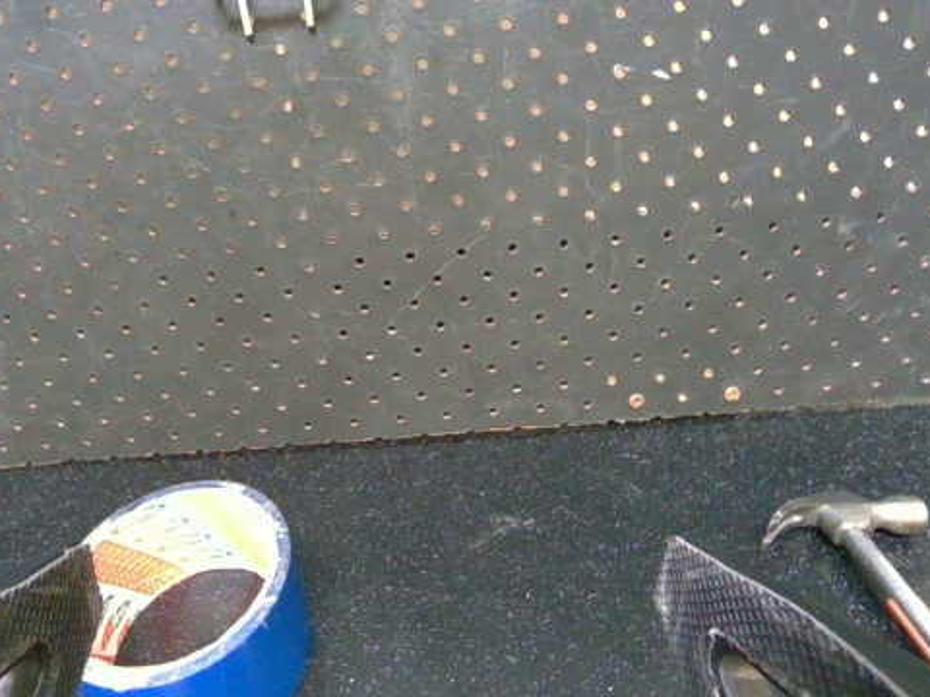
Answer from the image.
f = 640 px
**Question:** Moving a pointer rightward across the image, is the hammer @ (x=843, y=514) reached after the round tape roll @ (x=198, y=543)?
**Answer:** yes

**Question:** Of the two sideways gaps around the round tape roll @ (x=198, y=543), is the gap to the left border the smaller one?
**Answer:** yes

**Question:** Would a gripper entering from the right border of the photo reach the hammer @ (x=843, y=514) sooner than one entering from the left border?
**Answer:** yes

